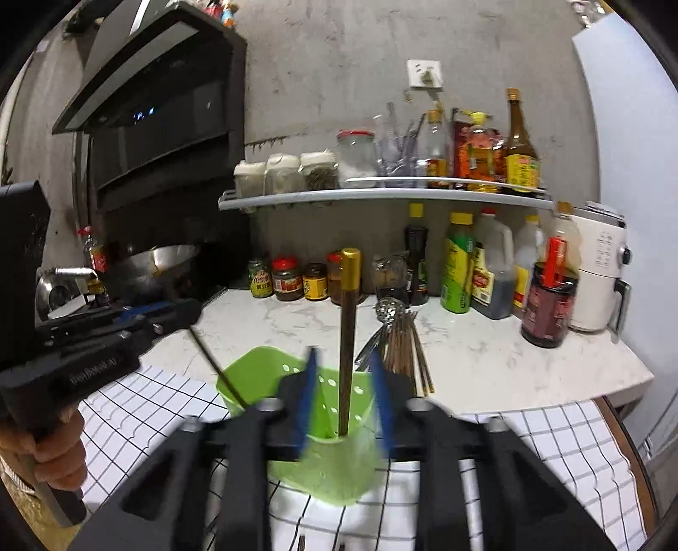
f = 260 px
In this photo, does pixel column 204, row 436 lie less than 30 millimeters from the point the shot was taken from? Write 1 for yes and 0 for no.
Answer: 0
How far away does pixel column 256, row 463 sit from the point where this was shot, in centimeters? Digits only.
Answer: 6
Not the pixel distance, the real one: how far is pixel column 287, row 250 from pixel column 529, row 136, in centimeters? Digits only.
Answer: 77
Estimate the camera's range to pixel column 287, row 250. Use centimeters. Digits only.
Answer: 73
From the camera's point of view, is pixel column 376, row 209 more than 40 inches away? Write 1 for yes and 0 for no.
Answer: 0
